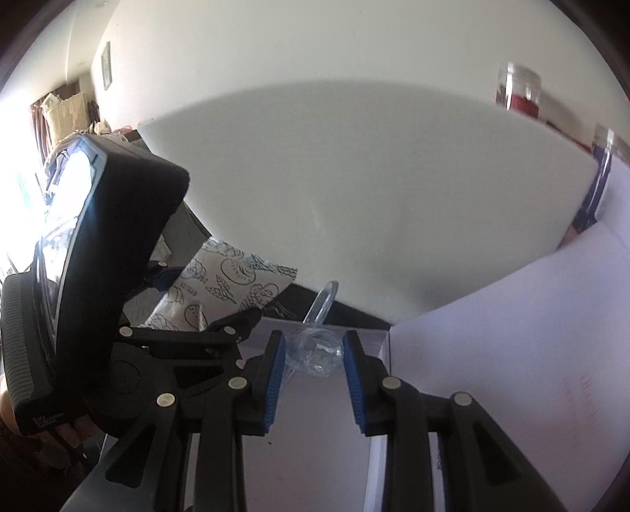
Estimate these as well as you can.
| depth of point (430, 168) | 121 millimetres. |
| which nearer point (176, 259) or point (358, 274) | Point (358, 274). |
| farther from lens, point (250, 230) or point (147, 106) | Point (147, 106). |
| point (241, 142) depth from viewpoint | 149 millimetres. |
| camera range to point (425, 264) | 181 millimetres. |
